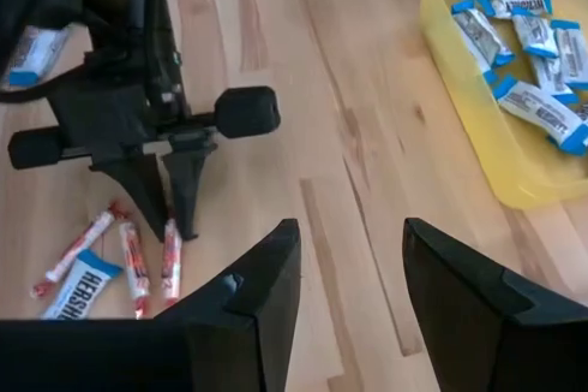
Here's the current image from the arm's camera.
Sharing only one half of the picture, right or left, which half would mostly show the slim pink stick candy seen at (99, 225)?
Left

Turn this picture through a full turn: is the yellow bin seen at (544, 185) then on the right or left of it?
Right

